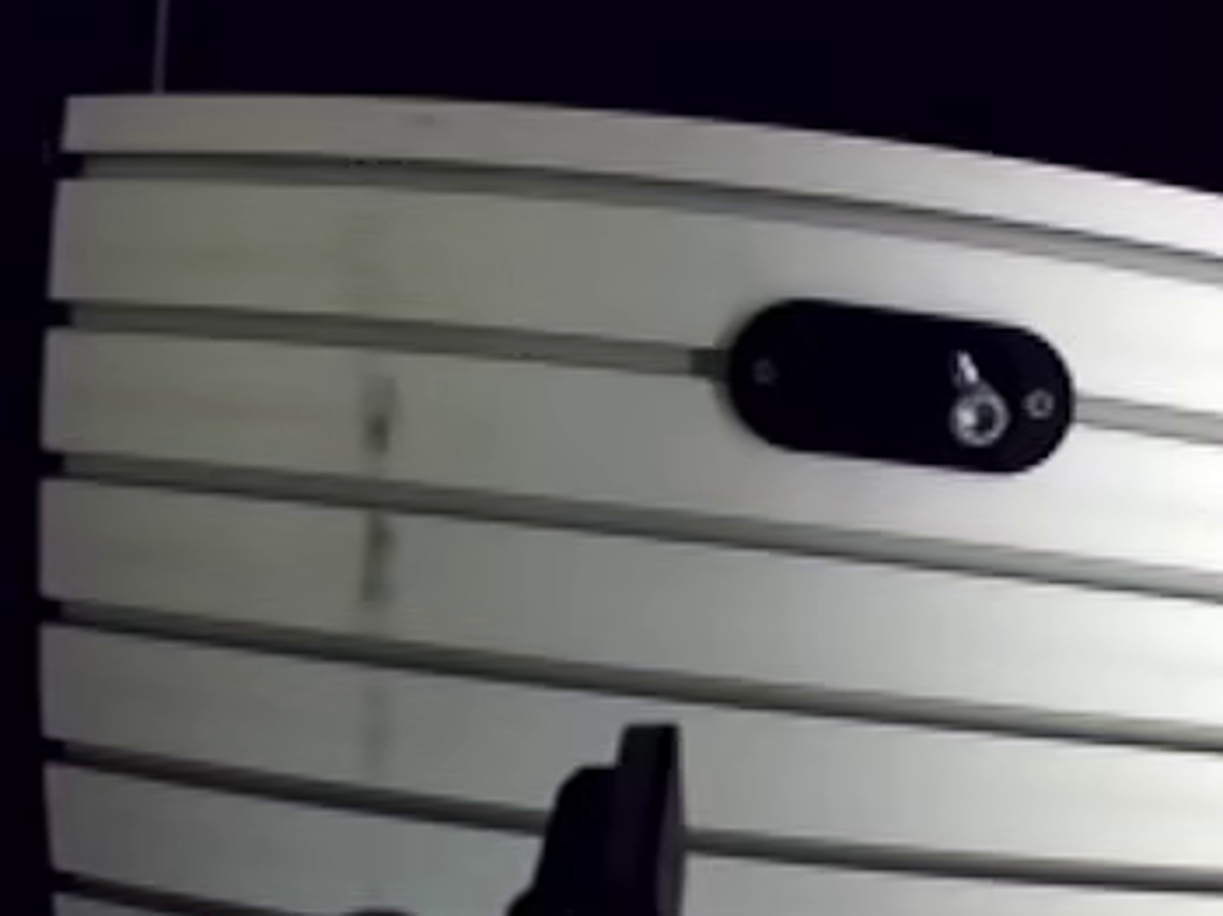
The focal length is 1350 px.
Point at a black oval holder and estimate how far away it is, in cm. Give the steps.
Pixel: (878, 382)
Edges: (729, 366), (1073, 408)
Apparent size = sqrt((1073 - 729)**2 + (408 - 366)**2) = 347 px
True size ~ 10.3 cm
Distance from the camera = focal length * true size / apparent size = 1350 * 10.3 / 347 = 40.1 cm
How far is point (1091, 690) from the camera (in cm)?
42.0
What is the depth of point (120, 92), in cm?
38.9
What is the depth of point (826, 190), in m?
0.391
